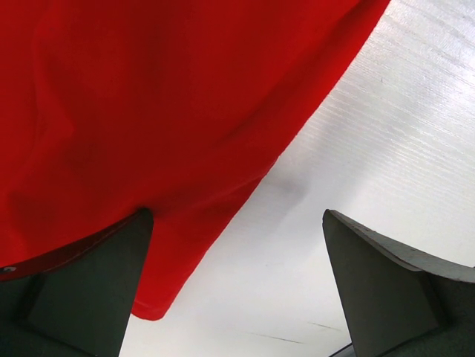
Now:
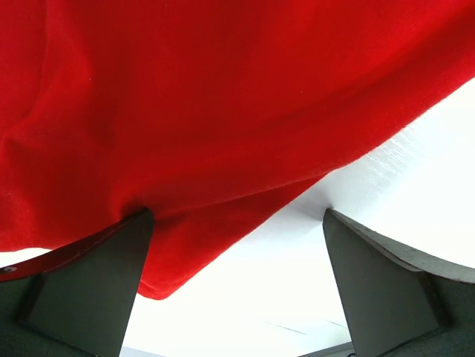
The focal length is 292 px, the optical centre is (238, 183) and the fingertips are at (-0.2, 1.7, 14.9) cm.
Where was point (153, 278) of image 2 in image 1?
[146, 294]
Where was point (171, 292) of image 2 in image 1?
[164, 310]
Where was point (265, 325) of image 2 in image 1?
[261, 339]
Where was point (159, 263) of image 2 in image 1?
[153, 275]
